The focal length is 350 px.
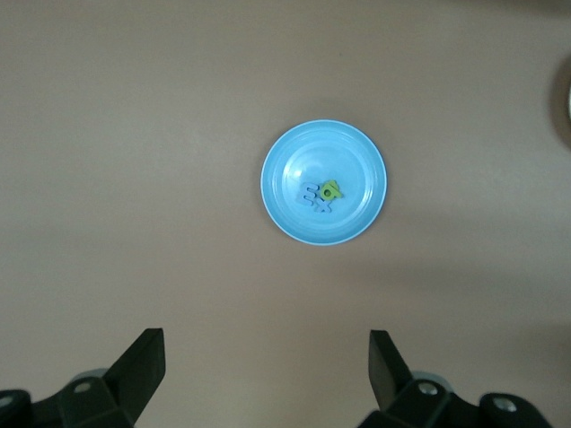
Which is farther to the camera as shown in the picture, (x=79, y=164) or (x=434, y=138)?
(x=79, y=164)

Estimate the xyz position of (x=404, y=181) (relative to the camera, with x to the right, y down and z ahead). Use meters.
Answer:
(0.195, -0.053, 0.569)

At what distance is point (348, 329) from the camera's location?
600 mm

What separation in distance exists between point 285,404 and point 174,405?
0.208m

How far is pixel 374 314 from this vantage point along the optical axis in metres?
0.593

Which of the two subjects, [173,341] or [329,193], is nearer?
[329,193]

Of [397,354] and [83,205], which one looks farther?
[83,205]

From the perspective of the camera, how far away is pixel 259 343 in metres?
0.615

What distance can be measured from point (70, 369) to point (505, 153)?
85.9 cm

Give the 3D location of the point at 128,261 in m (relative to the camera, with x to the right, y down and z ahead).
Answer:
(-0.280, 0.085, 0.620)

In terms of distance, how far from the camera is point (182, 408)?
2.097 ft

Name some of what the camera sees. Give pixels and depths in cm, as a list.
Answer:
- blue plate (356, 152): 55.8 cm

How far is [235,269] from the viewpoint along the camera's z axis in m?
0.606

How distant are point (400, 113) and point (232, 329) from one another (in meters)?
0.467

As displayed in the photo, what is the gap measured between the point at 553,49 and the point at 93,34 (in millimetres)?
741

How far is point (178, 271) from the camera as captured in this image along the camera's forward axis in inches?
24.18

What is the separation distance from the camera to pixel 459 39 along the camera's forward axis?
0.543 meters

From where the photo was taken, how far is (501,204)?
0.561 meters
